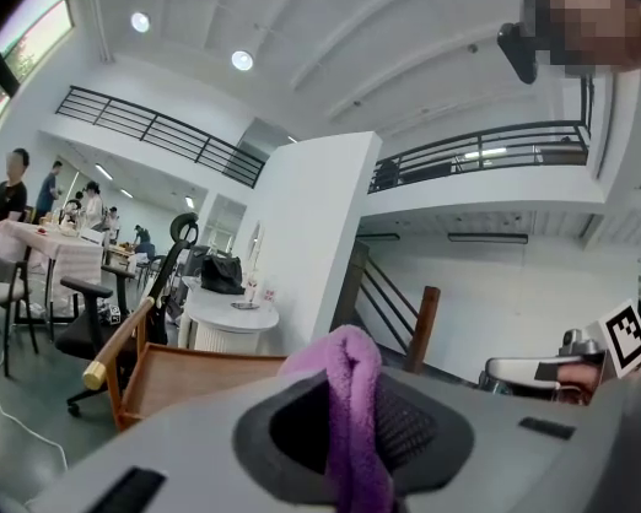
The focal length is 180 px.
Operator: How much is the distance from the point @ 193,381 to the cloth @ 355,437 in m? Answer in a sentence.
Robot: The actual distance between the point @ 193,381 and the cloth @ 355,437 is close to 0.49 m.
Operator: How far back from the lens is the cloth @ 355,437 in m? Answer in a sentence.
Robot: The cloth @ 355,437 appears at a camera distance of 0.07 m.
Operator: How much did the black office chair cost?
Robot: I can't tell the chair's price from the photo.
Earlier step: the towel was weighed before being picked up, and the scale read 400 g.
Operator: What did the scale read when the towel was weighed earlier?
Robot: The scale read 400 g.
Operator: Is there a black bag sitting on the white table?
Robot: Yes, there is.
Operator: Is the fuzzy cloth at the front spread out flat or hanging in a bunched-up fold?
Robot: It is bunched up and hanging in a fold.
